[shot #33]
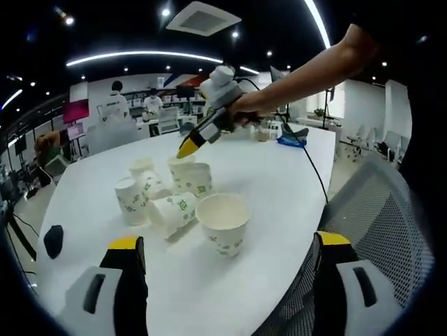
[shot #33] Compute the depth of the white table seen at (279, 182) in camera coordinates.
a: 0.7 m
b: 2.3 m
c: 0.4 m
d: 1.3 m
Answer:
c: 0.4 m
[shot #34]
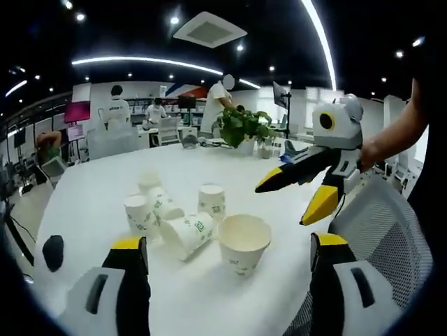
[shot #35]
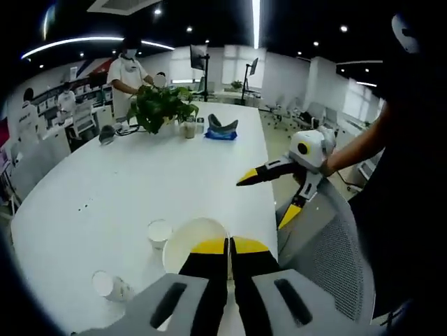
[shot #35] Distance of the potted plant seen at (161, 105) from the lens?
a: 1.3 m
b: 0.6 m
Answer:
b: 0.6 m
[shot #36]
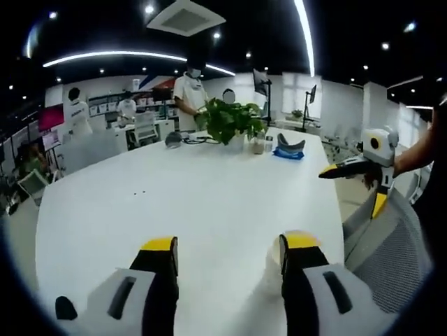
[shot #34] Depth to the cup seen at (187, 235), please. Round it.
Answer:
0.2 m.
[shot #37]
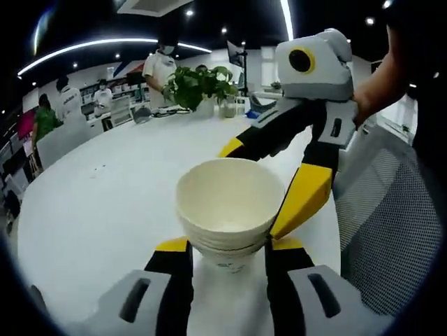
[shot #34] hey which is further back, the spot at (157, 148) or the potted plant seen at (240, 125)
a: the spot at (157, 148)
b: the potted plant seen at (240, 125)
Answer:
a: the spot at (157, 148)
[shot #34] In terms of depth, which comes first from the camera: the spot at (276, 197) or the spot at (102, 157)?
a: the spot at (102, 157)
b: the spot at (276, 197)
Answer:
b: the spot at (276, 197)
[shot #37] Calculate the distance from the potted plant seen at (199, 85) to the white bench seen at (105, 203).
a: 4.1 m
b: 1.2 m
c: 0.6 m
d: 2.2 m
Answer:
c: 0.6 m
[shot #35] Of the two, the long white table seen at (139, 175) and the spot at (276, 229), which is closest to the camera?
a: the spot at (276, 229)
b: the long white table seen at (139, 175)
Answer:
a: the spot at (276, 229)
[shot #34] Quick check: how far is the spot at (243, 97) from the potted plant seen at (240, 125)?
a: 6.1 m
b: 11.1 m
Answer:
a: 6.1 m
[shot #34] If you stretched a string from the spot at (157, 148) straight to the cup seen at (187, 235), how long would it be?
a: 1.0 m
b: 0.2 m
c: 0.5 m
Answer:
a: 1.0 m
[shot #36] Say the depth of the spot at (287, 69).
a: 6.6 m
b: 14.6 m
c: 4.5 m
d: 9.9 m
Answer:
c: 4.5 m
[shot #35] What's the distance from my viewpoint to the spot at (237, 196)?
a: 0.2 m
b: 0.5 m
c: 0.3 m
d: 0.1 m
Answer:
b: 0.5 m
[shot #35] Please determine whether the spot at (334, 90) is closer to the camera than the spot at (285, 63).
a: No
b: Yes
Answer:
b: Yes
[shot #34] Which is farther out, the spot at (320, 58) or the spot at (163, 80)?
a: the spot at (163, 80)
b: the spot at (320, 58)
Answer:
a: the spot at (163, 80)
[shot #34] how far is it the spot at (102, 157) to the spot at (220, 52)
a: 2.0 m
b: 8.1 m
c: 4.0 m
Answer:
c: 4.0 m
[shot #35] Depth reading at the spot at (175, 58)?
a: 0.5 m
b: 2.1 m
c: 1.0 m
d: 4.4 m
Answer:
d: 4.4 m
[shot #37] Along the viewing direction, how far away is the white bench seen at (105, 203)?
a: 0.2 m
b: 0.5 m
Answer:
a: 0.2 m
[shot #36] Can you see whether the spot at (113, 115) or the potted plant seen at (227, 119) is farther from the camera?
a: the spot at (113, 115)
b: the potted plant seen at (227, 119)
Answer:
a: the spot at (113, 115)
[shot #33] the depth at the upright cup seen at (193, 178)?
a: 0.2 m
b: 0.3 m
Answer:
b: 0.3 m
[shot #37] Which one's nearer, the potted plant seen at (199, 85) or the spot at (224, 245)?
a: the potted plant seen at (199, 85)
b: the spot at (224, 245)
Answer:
b: the spot at (224, 245)
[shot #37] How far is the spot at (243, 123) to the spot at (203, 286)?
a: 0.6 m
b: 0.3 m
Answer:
a: 0.6 m
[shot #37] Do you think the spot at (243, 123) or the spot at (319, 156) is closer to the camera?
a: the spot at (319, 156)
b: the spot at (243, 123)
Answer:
a: the spot at (319, 156)
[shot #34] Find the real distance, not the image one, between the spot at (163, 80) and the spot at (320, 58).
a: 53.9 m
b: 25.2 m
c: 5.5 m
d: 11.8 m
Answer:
c: 5.5 m
